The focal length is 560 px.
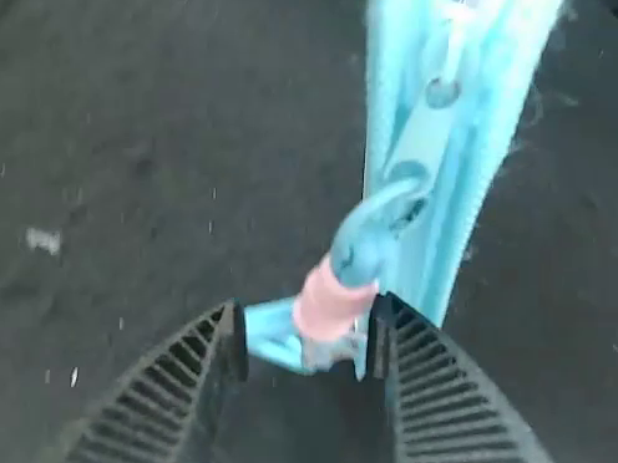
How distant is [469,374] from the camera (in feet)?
0.34

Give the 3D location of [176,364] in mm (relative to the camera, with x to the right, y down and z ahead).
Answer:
(-26, 26, 109)

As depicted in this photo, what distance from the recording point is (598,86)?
1.156ft

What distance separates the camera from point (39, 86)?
29.6cm

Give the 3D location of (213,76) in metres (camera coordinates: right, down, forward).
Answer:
(-0.053, -0.086, 0.315)

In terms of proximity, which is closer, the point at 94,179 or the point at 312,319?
the point at 312,319

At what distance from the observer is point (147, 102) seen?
0.30 meters

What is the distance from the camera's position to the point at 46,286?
250 mm

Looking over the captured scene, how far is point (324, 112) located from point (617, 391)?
20.1cm

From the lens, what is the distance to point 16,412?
0.23 m

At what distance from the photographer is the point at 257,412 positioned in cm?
23.9

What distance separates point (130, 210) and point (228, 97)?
0.09 metres

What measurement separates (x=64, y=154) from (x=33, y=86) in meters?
0.05

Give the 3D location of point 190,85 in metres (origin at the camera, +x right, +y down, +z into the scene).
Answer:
(-0.065, -0.080, 0.310)

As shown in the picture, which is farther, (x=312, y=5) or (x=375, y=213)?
(x=312, y=5)

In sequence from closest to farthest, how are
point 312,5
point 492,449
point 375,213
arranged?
point 492,449 → point 375,213 → point 312,5

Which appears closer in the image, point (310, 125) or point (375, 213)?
point (375, 213)

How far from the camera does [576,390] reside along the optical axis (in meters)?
0.27

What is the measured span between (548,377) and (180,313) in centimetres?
17.3

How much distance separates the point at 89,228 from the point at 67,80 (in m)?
0.09

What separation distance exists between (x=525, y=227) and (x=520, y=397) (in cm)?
9.0

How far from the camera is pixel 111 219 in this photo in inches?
10.57

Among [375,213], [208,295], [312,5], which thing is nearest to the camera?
[375,213]
